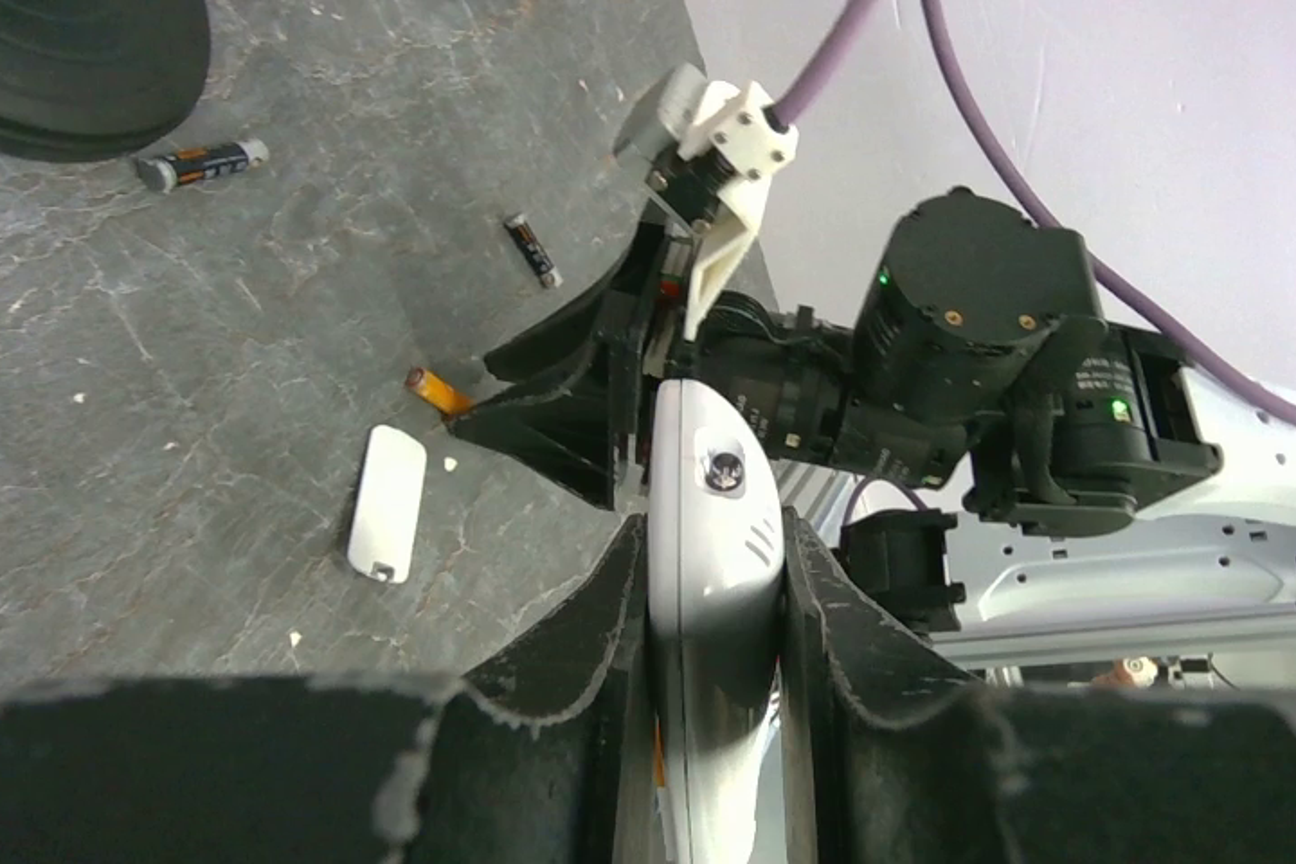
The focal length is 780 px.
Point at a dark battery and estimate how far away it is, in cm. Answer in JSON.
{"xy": [517, 225], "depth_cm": 39.9}
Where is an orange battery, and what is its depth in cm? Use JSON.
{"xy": [422, 382], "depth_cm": 32.1}
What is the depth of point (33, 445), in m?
0.204
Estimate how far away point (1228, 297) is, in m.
0.676
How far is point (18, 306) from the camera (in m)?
0.207
